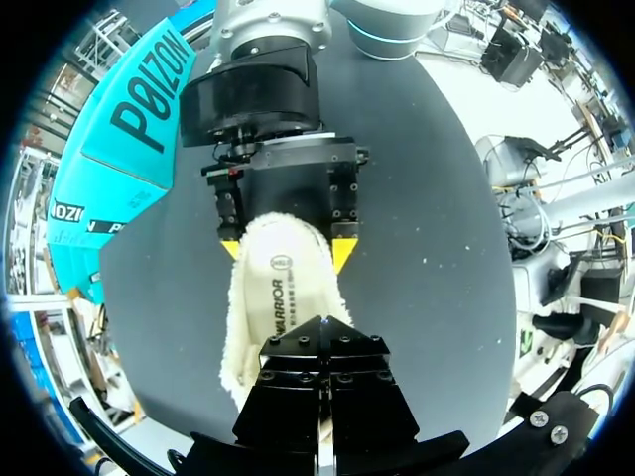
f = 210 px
The depth of the spot at <282, 376> is 0.065 m.
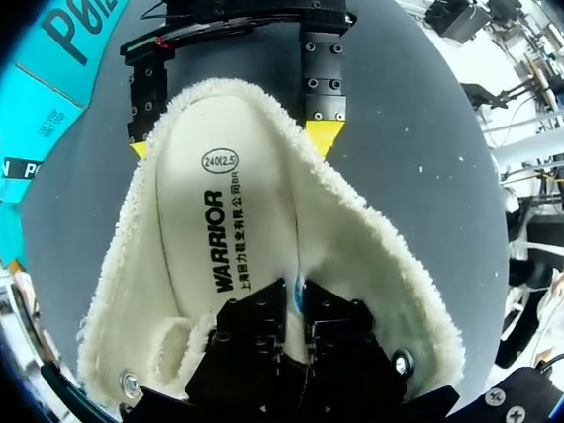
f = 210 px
The depth of the spot at <286, 280> is 0.105 m.
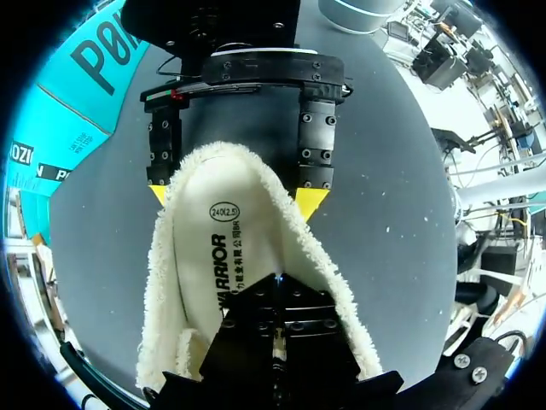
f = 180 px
The depth of the spot at <379, 283> is 0.130 m.
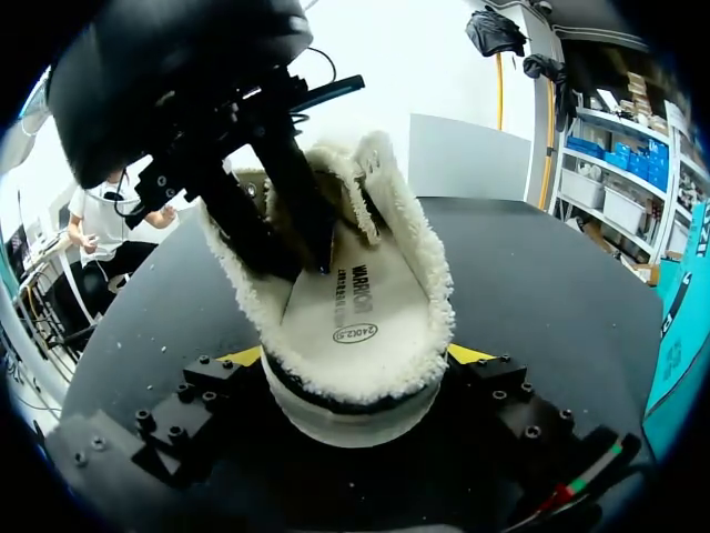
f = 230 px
The depth of the spot at <369, 261> is 0.131 m.
